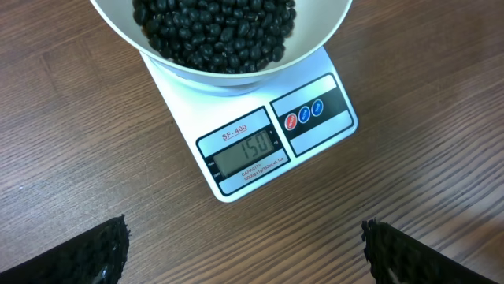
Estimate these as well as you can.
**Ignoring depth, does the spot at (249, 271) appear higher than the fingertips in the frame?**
No

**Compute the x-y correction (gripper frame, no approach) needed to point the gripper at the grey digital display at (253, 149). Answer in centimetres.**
Right: 0.1 centimetres and down: 3.2 centimetres

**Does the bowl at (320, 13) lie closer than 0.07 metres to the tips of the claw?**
No

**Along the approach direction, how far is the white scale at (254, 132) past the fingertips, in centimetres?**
13.5 centimetres

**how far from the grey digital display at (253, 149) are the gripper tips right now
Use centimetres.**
13.3 centimetres

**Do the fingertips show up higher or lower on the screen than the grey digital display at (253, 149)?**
Lower

